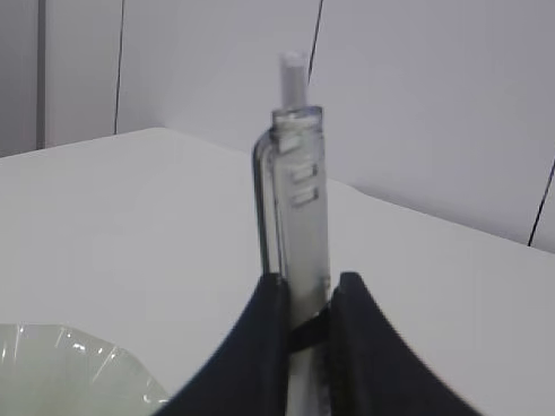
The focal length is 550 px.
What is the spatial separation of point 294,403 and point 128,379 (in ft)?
0.881

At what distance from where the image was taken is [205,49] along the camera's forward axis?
1.015 m

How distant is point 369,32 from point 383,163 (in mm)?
212

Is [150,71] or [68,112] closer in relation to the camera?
[150,71]

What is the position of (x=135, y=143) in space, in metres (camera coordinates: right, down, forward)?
(-0.247, -0.114, 0.981)

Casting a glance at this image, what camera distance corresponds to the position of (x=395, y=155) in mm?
888

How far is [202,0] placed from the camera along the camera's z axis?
99.0 cm

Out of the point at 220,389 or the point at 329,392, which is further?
the point at 329,392

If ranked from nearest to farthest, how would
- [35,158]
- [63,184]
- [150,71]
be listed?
[63,184], [35,158], [150,71]

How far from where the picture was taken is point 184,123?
1.088 m

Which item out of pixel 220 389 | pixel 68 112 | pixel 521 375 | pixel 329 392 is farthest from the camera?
pixel 68 112

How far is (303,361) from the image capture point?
0.392ft

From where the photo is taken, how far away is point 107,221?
0.682 m

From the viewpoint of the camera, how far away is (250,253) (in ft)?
2.131

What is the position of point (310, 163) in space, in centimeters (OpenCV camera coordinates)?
(0.6, -0.9, 10.9)

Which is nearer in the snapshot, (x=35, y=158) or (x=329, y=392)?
(x=329, y=392)

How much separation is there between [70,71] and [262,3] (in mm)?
502

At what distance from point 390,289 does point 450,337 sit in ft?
0.302

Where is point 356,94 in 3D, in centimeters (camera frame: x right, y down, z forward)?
(12.9, -18.6, 89.2)

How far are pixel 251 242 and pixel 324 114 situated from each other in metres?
0.340

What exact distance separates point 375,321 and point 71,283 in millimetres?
503

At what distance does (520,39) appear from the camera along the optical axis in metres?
0.751

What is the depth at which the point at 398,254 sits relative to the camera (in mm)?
707
